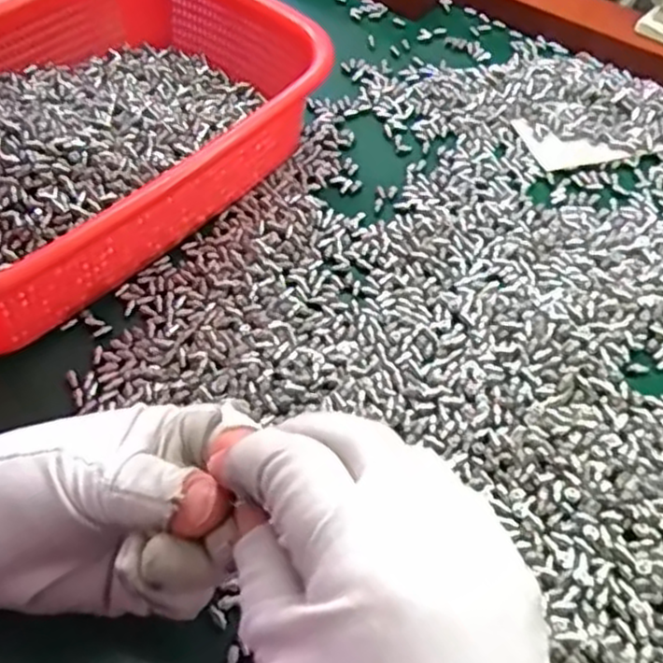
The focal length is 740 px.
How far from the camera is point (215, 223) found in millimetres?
417

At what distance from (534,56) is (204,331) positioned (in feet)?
1.071

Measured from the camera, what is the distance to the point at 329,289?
0.396 meters

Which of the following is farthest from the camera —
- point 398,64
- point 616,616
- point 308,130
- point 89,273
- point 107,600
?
point 398,64

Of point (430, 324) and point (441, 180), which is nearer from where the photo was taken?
point (430, 324)

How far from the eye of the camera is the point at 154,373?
36.1 centimetres

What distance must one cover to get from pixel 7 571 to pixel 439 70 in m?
0.416

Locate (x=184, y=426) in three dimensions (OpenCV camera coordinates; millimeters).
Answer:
(-55, 34, 275)

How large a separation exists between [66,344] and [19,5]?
0.226 m

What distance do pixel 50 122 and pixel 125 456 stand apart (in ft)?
0.756

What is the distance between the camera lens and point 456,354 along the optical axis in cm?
37.6

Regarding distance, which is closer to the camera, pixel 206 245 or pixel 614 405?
pixel 614 405

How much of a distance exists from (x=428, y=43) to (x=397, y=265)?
23.2 cm

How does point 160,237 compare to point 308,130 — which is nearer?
point 160,237

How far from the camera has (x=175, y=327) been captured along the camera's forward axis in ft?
1.233

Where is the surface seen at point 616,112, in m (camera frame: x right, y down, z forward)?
(0.186, -0.144, 0.481)

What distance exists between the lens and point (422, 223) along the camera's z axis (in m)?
0.426

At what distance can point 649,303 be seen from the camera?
1.292 feet

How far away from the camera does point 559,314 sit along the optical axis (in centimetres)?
38.6

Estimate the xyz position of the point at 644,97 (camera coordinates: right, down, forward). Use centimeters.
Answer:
(20.6, -15.5, 48.5)

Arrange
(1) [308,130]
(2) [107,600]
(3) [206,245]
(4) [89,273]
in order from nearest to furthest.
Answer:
(2) [107,600], (4) [89,273], (3) [206,245], (1) [308,130]

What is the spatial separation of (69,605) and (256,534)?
9.5cm

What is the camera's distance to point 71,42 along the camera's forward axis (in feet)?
1.592
